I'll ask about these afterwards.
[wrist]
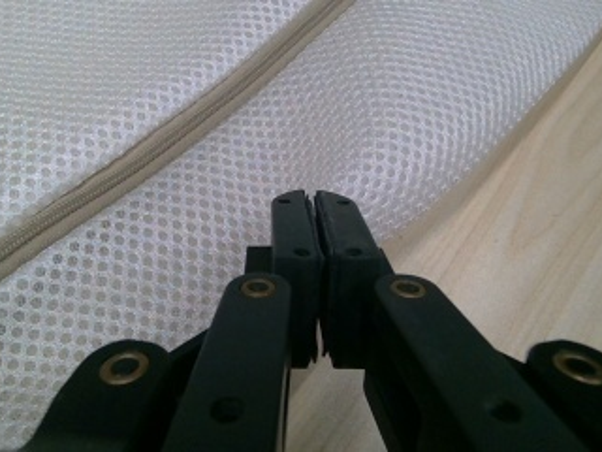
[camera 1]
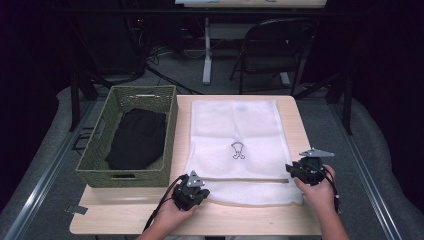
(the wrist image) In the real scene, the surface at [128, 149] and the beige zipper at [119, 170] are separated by 0.006 m, point to point.
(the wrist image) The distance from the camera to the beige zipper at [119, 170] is 0.110 m.
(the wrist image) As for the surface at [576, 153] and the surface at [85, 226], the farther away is the surface at [576, 153].
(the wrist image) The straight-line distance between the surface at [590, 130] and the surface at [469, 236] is 0.074 m.
